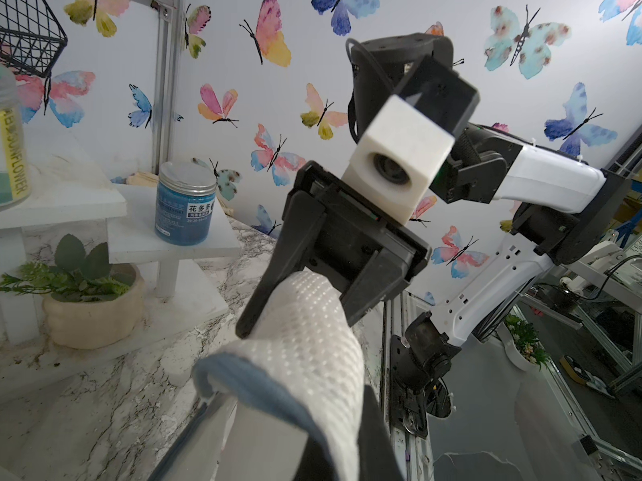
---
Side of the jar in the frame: left.
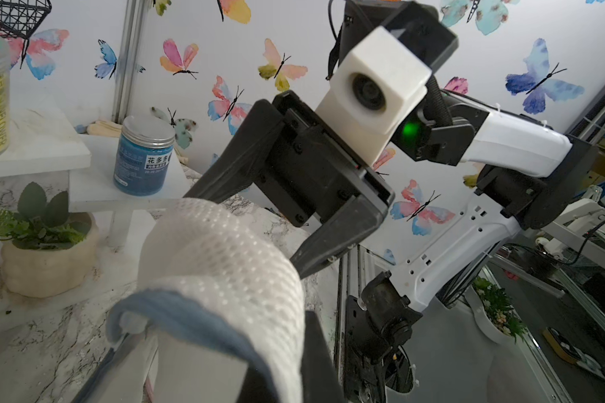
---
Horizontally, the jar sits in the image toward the left.
